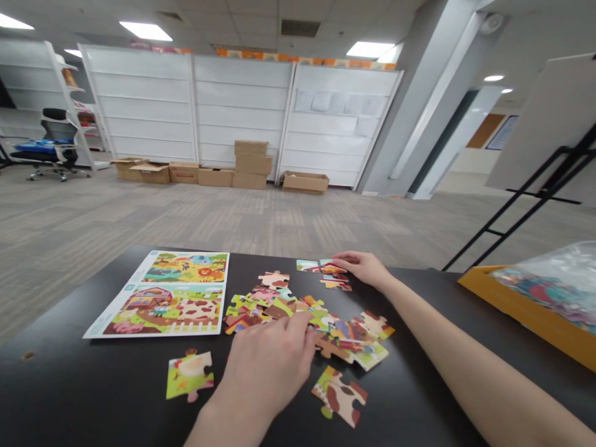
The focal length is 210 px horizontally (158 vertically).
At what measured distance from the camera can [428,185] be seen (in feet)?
10.999

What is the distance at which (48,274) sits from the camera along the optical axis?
0.948 m

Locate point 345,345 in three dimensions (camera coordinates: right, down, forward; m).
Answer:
(0.063, 0.224, 0.313)

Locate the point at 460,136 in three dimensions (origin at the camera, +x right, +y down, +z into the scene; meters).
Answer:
(1.918, -1.395, 2.913)

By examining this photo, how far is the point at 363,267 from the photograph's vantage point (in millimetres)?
454

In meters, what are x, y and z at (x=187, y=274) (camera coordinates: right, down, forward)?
(-0.224, 0.136, 0.405)

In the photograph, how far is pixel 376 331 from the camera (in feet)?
1.193

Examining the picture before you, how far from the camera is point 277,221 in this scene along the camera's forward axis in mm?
1944

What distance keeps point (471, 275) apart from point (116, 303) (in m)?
0.696

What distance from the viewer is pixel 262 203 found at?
2339 millimetres

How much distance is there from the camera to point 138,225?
1.537 meters

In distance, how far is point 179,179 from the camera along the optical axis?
2.639 metres

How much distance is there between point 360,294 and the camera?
457 mm
